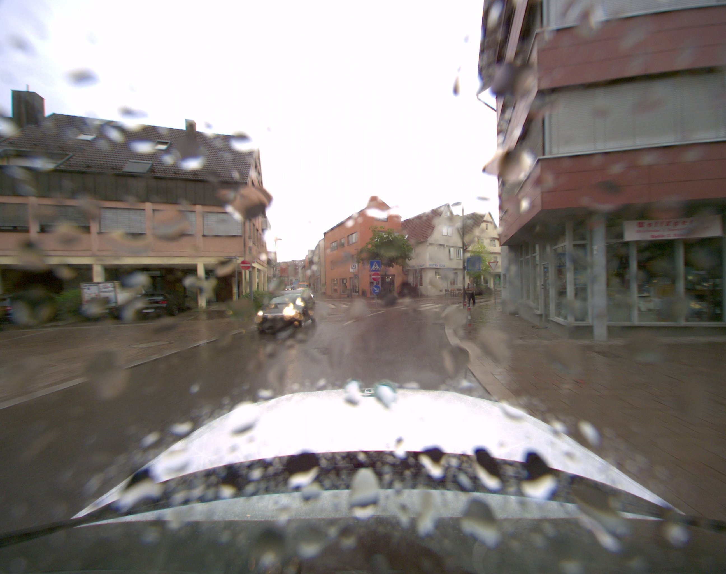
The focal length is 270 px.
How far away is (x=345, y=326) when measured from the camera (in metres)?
10.6

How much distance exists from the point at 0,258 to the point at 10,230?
160 centimetres

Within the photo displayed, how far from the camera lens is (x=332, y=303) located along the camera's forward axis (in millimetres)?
24474

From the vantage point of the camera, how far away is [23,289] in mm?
18393

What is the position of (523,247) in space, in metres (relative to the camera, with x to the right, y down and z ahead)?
(6.76, -1.60, 11.79)

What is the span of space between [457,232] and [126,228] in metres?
33.2

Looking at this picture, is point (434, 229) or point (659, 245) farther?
point (434, 229)

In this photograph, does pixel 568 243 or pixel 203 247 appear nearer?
pixel 568 243

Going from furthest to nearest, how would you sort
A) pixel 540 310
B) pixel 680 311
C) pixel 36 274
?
pixel 36 274 → pixel 540 310 → pixel 680 311

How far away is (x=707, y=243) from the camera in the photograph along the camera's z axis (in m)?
7.01

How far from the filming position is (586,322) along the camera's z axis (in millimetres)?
7150

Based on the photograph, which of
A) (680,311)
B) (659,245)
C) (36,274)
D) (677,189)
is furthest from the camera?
(36,274)

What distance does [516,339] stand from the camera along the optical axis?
7.28 meters

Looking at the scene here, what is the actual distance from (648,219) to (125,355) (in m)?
13.5

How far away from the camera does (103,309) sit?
1424 cm

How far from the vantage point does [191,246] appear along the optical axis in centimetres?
1742

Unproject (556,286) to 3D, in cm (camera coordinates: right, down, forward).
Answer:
(582, 3, 841)

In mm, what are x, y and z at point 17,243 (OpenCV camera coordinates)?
(-19690, -2295, 15265)

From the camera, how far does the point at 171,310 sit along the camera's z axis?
1526 cm

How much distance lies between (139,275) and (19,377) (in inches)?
716

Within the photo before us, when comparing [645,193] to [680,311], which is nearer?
[645,193]

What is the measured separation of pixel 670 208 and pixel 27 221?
2841 centimetres

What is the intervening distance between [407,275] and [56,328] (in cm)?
3161
